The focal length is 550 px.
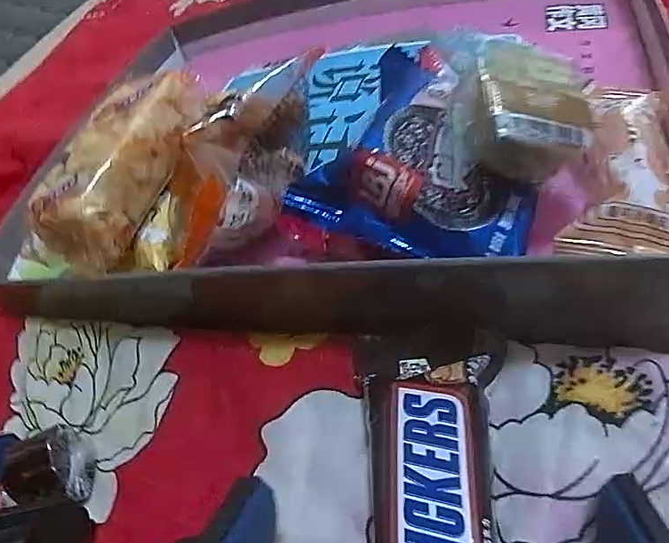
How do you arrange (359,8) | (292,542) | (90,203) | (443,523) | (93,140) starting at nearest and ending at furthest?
(443,523), (292,542), (90,203), (93,140), (359,8)

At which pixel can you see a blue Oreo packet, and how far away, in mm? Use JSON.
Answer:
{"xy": [446, 189], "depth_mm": 144}

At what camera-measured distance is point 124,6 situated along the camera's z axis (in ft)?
1.768

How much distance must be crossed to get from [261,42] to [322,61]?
0.075 meters

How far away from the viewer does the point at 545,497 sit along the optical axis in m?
0.114

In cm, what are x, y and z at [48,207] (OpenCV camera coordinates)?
(-11.1, -2.7, 18.9)

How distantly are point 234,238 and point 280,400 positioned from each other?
52 mm

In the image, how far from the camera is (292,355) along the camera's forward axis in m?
0.163

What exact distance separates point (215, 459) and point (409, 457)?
65mm

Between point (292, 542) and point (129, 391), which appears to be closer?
point (292, 542)

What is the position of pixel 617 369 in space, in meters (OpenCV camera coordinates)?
(0.072, 0.024, 0.124)

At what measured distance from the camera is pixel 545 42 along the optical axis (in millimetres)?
233

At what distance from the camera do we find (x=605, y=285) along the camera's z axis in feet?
0.383

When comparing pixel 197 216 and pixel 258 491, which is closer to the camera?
pixel 258 491

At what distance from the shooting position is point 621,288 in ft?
0.380

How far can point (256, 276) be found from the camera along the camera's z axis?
5.97 inches

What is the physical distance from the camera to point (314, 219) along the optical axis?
15.6cm

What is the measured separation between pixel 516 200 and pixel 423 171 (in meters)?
0.028
